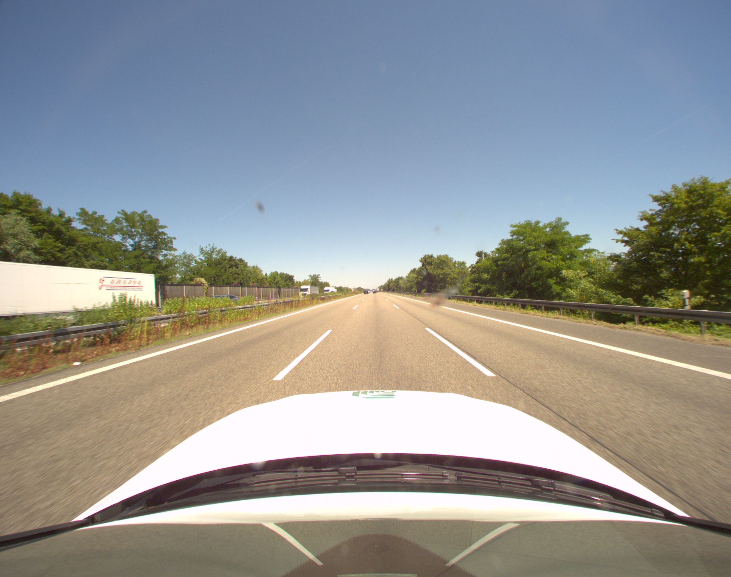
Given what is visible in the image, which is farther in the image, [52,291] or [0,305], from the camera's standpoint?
[52,291]

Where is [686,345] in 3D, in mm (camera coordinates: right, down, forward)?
(7958, 1452, 6898)

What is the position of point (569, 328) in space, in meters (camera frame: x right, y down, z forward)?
(7.14, 1.50, 9.83)

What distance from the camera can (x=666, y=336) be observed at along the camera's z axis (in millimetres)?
8088

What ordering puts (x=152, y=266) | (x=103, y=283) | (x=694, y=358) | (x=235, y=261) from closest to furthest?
(x=694, y=358), (x=103, y=283), (x=152, y=266), (x=235, y=261)

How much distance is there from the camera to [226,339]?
8975 mm

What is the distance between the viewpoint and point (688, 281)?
12.8 m

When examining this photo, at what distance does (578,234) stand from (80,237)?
5339 cm

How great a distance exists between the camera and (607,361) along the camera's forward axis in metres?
5.49

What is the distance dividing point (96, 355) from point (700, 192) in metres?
22.1

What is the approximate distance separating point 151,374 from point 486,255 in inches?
1461

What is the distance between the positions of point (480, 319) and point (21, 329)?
15.3 metres

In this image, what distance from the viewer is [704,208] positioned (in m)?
11.6

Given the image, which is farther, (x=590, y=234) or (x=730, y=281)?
(x=590, y=234)

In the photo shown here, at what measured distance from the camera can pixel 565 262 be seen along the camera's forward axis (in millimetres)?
23358

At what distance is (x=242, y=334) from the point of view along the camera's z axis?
9.93 meters

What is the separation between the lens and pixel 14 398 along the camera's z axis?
4.15m

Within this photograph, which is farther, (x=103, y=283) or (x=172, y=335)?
(x=103, y=283)

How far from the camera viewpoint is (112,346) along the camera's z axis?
8400 mm

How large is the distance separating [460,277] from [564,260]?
20.1 metres

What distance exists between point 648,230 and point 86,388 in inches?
843

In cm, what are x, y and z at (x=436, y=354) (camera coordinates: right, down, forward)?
(150, 155, 629)

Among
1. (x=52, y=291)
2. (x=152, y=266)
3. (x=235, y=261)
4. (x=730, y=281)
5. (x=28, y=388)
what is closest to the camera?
(x=28, y=388)
